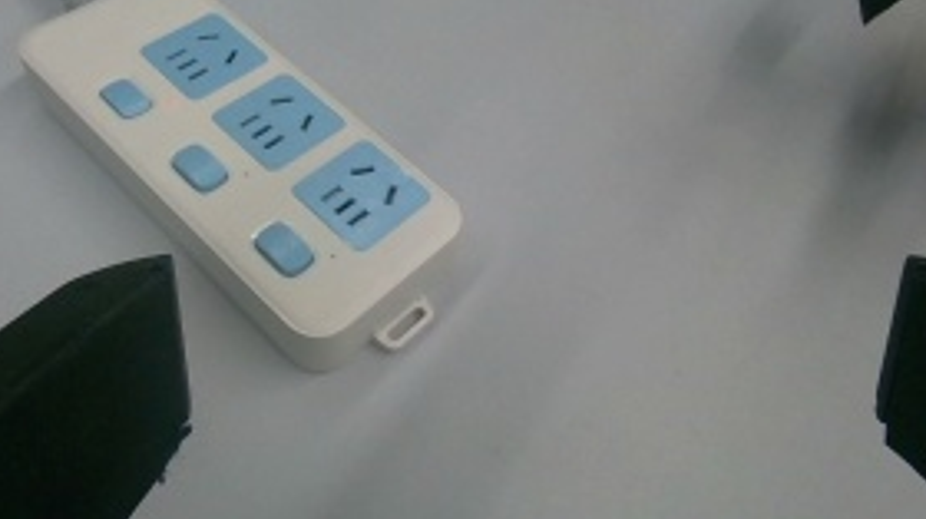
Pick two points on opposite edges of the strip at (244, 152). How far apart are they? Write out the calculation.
True span ≈ 17.4 cm
Edge pixels: (94, 2), (422, 329)
Span in the image = √((422 - 94)² + (329 - 2)²) = 463 px
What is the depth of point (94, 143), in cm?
24.8
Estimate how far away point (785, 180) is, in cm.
31.0
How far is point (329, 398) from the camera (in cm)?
22.7
